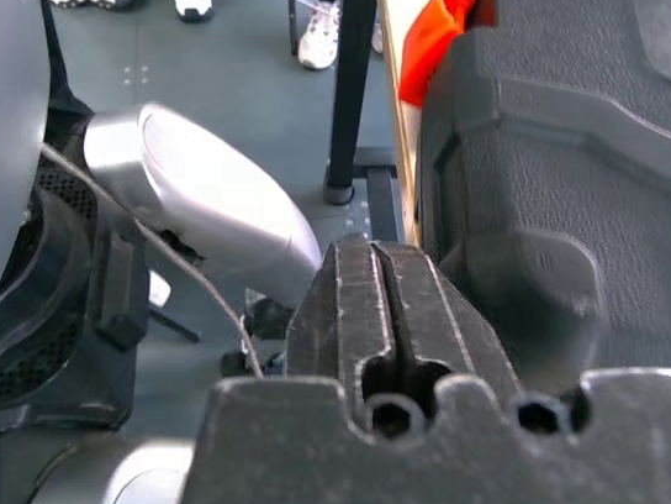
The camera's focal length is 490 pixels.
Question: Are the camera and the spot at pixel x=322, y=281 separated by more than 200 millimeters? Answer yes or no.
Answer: No

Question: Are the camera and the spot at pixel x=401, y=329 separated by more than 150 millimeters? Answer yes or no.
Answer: No

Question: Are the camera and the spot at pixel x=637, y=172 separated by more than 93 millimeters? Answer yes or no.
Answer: Yes

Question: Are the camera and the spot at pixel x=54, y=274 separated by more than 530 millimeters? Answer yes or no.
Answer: No

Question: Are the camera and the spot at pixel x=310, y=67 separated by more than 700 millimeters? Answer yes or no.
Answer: Yes

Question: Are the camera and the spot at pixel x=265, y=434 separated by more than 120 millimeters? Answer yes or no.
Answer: No

